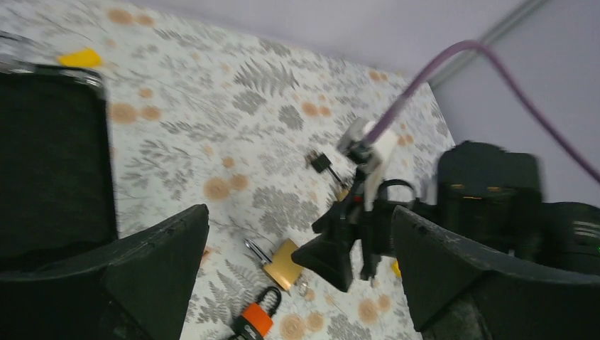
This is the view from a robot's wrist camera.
Between the spot at pixel x=267, y=64 and the spot at pixel x=35, y=220, the one more in the foreground is the spot at pixel x=35, y=220.
Looking through the camera, the spot at pixel x=459, y=279 is about eighty-four millimetres away.
Looking through the camera, the spot at pixel x=275, y=26 is about six hundred eighty-five millimetres away.
The spot at pixel x=385, y=227 appears at a camera distance of two hundred eighty-six millimetres.
The spot at pixel x=307, y=144 appears at a camera distance of six hundred nineteen millimetres.
The camera sees the spot at pixel x=199, y=227 at a depth of one hundred thirty-six millimetres.
The direct distance between the spot at pixel x=199, y=227 and the spot at pixel x=267, y=64 works out to five hundred eighty-six millimetres.
